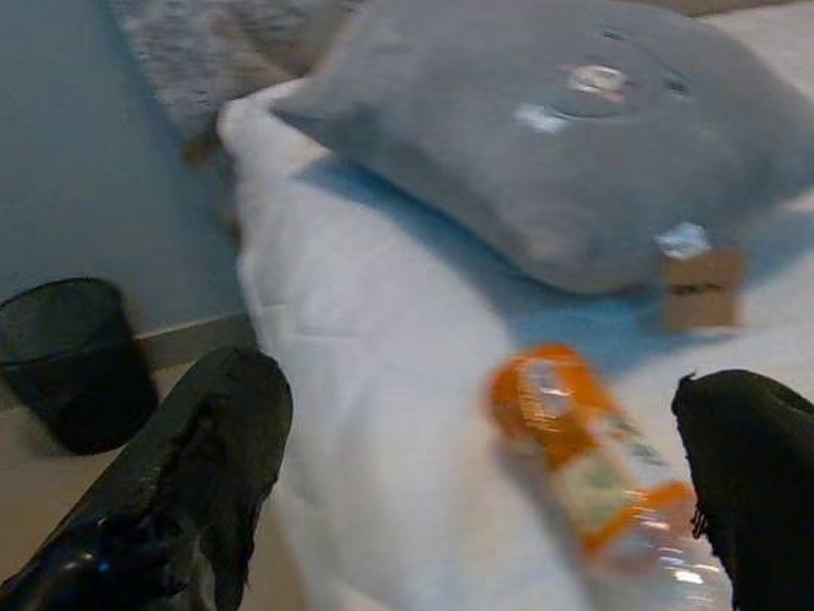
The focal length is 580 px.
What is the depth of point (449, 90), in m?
0.383
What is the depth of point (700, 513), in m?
0.095
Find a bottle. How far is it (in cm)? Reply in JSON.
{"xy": [663, 590], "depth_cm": 24.2}
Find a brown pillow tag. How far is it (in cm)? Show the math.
Location: (702, 293)
Opposite edges: (664, 290), (739, 290)
Size in the image = 739 - 664 = 75 px
Actual size ≈ 4.4 cm
Depth = focal length · actual size / size in the image = 580 · 4.4 / 75 = 34.0 cm
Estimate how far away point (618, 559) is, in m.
0.244
